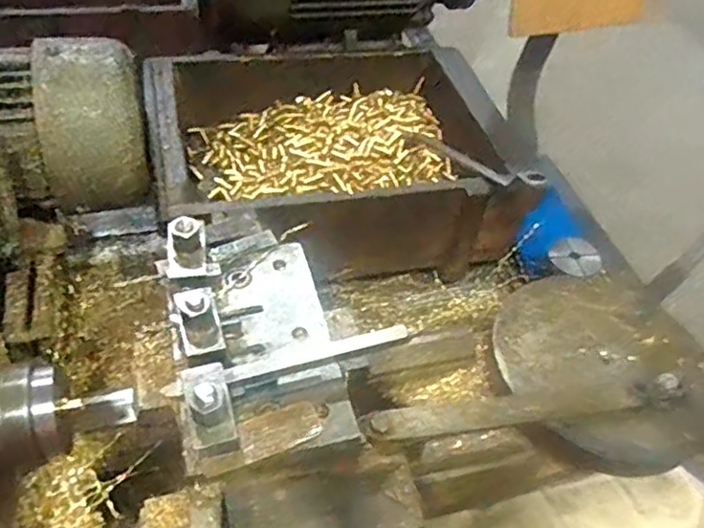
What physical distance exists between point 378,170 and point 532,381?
1.186ft

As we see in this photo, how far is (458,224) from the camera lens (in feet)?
2.345

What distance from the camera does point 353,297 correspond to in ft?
2.476

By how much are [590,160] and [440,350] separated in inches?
86.21

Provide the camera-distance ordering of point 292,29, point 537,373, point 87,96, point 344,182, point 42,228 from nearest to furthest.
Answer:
point 537,373 < point 87,96 < point 42,228 < point 344,182 < point 292,29

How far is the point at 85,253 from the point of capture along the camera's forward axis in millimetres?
780

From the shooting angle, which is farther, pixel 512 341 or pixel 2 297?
pixel 2 297

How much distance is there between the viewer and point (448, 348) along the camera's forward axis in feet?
1.880

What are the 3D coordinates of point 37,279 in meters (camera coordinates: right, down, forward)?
(-0.313, 0.016, 0.634)

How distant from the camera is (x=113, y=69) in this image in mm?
598

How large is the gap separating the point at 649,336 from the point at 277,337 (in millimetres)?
333

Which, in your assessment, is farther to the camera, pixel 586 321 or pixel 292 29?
pixel 292 29

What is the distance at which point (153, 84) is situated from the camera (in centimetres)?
77.3

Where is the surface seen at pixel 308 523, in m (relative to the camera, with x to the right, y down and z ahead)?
(-0.028, 0.169, 0.415)

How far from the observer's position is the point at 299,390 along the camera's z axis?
1.411ft

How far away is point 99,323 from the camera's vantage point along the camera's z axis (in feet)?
2.321

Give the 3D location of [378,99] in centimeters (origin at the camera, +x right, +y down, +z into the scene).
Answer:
(3.7, -23.0, 88.9)

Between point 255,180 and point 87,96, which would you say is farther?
point 255,180

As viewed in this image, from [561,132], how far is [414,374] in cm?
220.8

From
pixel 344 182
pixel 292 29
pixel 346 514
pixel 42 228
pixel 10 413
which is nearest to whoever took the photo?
pixel 10 413

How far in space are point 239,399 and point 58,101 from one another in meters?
0.339

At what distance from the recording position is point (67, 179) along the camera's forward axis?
60.5 centimetres

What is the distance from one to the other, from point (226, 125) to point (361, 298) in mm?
323
